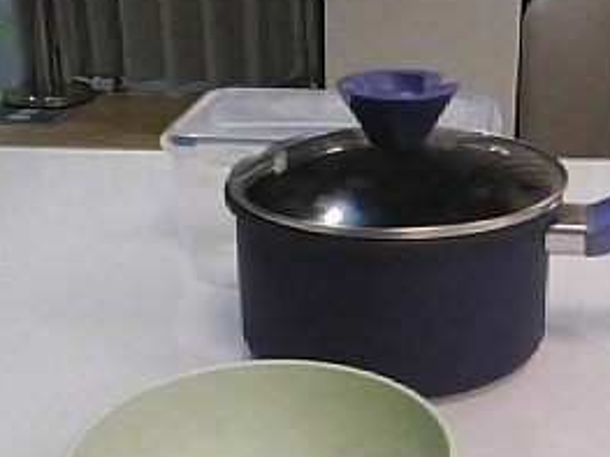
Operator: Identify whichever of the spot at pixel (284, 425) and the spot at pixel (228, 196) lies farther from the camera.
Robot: The spot at pixel (228, 196).
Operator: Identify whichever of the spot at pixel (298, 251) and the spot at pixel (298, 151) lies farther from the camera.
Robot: The spot at pixel (298, 151).
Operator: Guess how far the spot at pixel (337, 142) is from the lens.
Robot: 614mm.
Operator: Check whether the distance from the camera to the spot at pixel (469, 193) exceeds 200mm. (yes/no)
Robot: Yes.
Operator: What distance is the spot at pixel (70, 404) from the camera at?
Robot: 555mm.
